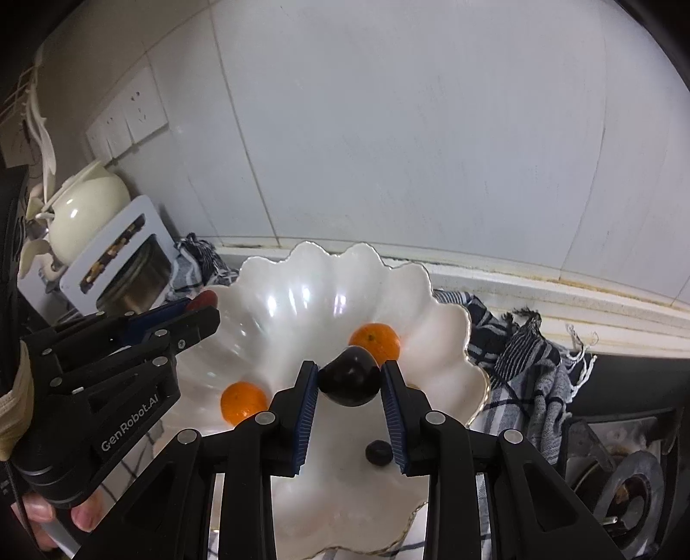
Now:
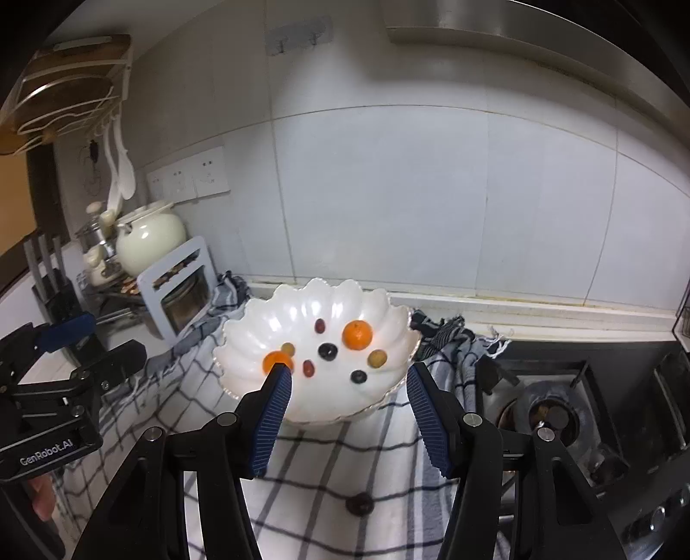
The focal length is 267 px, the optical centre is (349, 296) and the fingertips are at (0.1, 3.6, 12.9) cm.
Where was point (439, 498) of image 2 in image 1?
out of view
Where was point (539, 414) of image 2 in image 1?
[618, 492]
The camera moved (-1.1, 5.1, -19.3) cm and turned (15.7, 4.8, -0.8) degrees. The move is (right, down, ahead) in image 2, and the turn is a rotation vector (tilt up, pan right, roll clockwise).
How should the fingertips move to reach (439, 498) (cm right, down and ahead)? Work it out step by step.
Same point in image 1: out of view, so can't triangulate
Depth ≈ 20.1 cm
Right of the camera ≈ 9.2 cm
Down from the camera ≈ 20.6 cm
From the fingertips = (right, down, depth) − fingertips = (9.2, 20.6, 20.1) − (0.1, 3.6, 12.9) = (9.1, 17.0, 7.2) cm
Would closing now pinch that exact spot? no
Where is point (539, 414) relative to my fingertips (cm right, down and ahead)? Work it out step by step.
Same point in image 1: (618, 492)
Lens distortion: too large to triangulate
Depth ≈ 23.0 cm
Right of the camera ≈ 22.3 cm
Down from the camera ≈ 13.9 cm
From the fingertips = (right, down, depth) − fingertips = (22.3, 13.9, 23.0) − (0.1, 3.6, 12.9) = (22.2, 10.3, 10.1) cm
Would closing now pinch that exact spot? no
